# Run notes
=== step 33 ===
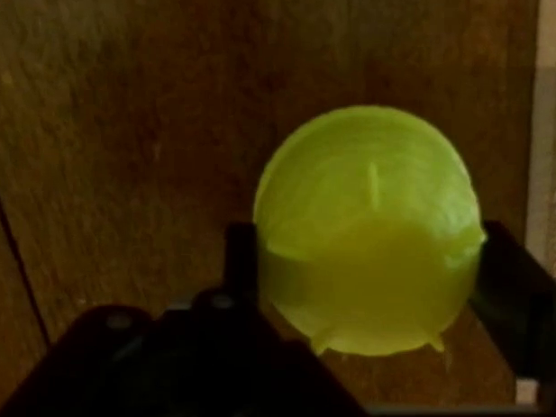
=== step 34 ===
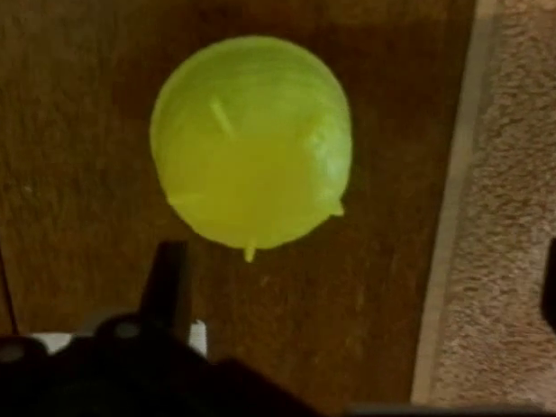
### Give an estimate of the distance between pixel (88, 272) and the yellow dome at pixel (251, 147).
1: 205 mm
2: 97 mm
2: 97 mm

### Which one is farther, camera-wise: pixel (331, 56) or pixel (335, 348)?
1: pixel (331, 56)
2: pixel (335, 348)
2: pixel (335, 348)

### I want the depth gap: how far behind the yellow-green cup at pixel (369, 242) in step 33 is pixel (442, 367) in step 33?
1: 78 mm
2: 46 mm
1: 78 mm

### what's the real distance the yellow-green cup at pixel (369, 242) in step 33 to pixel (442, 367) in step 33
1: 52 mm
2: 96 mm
2: 96 mm

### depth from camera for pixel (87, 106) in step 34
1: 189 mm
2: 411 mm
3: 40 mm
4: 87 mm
1: 189 mm

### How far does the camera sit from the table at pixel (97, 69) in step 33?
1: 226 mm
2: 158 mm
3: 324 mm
2: 158 mm

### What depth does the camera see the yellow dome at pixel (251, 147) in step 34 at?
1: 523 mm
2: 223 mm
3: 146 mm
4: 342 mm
3: 146 mm

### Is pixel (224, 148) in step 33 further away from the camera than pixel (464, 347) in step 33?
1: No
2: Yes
1: No

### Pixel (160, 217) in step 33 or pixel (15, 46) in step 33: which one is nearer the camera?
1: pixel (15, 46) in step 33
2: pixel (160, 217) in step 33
1: pixel (15, 46) in step 33

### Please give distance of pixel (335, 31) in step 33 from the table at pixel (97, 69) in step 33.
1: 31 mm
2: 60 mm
2: 60 mm

